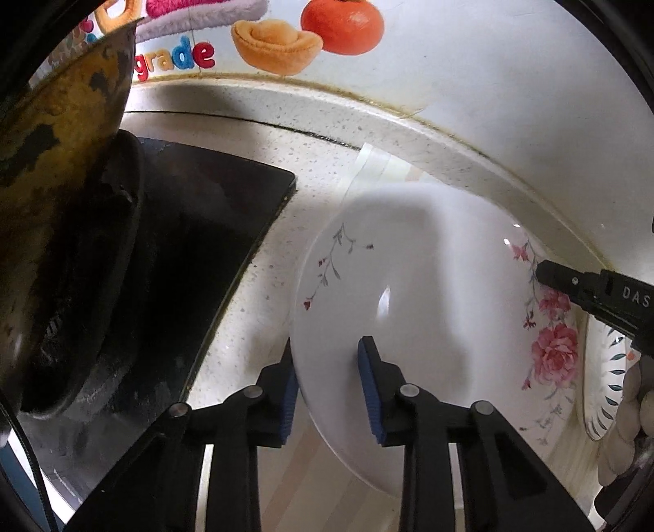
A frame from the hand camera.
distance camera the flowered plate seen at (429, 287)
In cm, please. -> about 15.6 centimeters
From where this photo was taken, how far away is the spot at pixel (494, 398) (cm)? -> about 13.1 centimeters
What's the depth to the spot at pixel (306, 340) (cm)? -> about 10.6 centimeters
